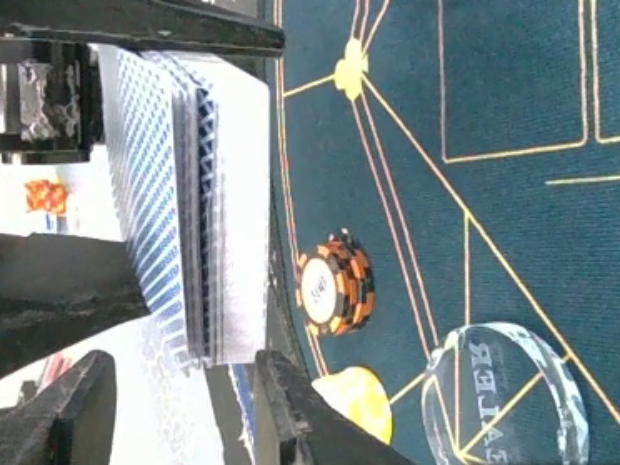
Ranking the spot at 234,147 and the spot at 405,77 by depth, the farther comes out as the spot at 405,77.
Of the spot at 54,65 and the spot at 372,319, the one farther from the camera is the spot at 54,65.
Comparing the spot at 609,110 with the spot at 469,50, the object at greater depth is the spot at 469,50.
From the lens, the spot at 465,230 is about 25.7 cm away.
